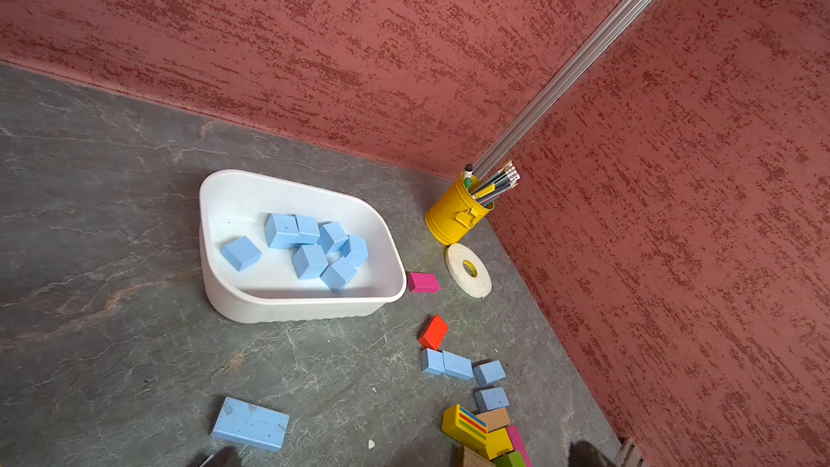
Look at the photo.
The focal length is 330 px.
The distance separating the white plastic tub @ 277,286 and the matte sky-blue cube @ 309,259 is roughly 5 cm.
Lengthwise, the light blue building block @ 254,425 comes in at around 6 cm.
Looking at the light blue building block @ 254,425 and the brick @ 473,466, what sits nearer the lens is the light blue building block.
The white plastic tub sits 40 cm from the camera.
